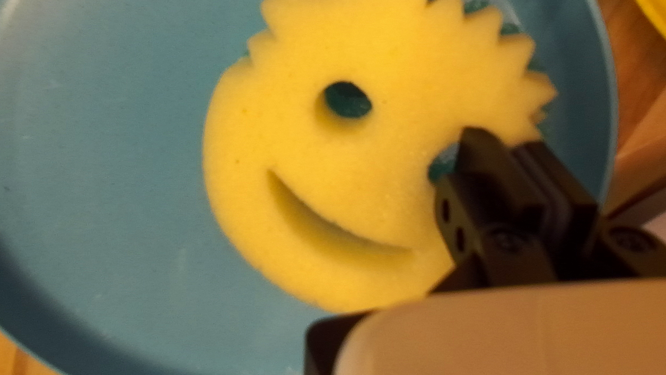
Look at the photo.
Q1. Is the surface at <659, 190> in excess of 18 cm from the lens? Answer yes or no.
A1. yes

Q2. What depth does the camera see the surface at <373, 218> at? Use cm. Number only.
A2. 16.2

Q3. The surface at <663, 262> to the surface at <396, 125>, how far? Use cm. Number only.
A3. 6.7

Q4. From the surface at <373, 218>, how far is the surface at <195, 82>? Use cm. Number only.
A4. 8.4

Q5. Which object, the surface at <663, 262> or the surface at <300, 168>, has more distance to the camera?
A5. surface at <300, 168>

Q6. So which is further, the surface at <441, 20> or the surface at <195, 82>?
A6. surface at <195, 82>

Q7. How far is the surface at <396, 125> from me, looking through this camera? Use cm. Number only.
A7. 15.3

